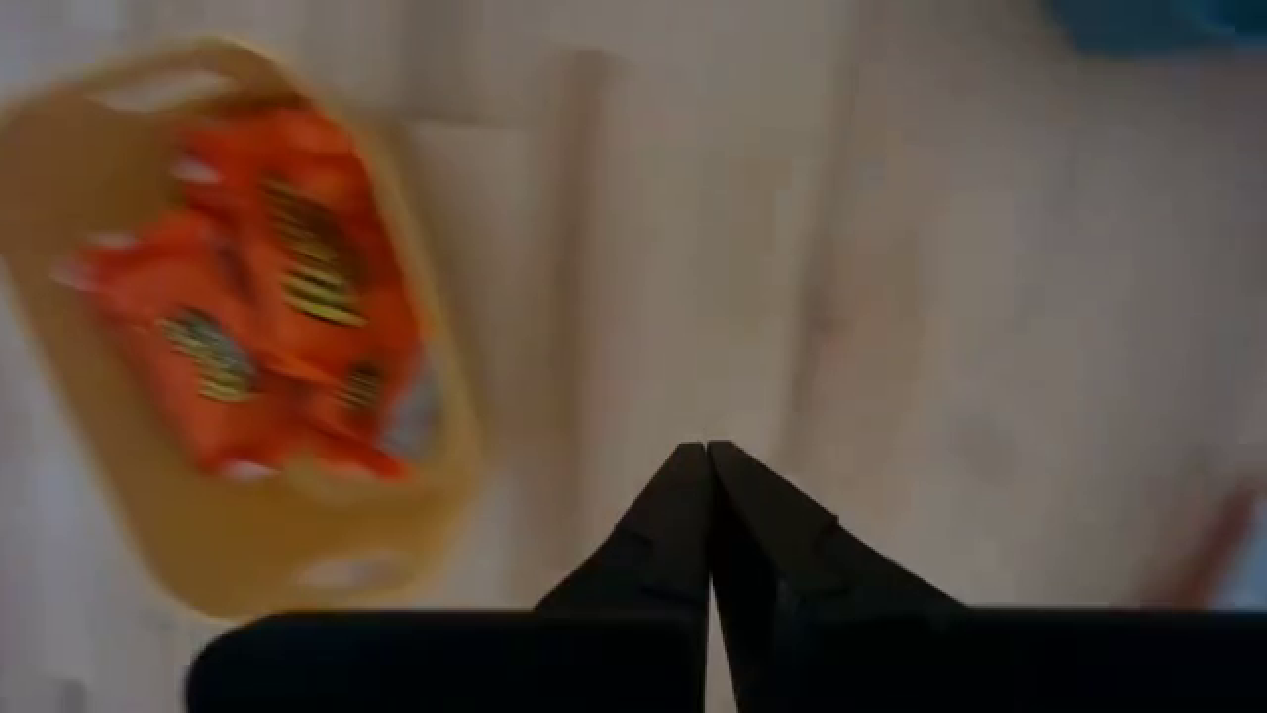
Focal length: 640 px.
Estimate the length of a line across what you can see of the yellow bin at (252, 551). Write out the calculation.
Physical span ≈ 10.9 cm
Edges: (57, 391), (435, 277)
Apparent span = sqrt((435 - 57)^2 + (391 - 277)^2) = 395 px
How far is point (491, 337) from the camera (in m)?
0.220
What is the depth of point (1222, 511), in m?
0.207
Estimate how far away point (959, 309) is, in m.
0.200
